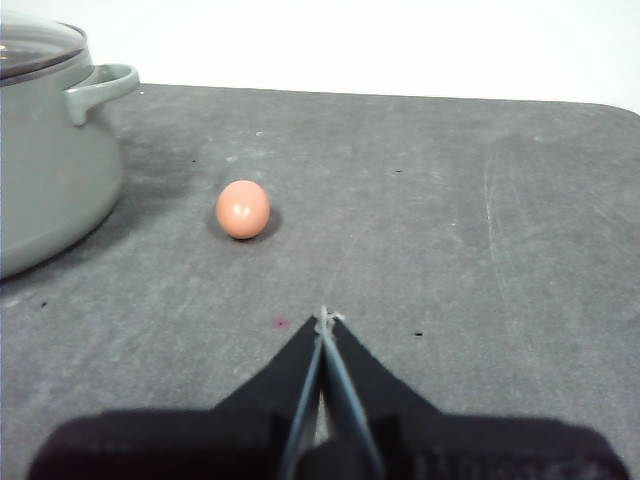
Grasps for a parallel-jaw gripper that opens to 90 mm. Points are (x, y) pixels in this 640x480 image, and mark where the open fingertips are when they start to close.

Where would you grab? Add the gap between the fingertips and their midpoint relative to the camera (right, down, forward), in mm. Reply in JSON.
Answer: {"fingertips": [[204, 226], [283, 219]], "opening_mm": 64, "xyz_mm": [-69, -13, 372]}

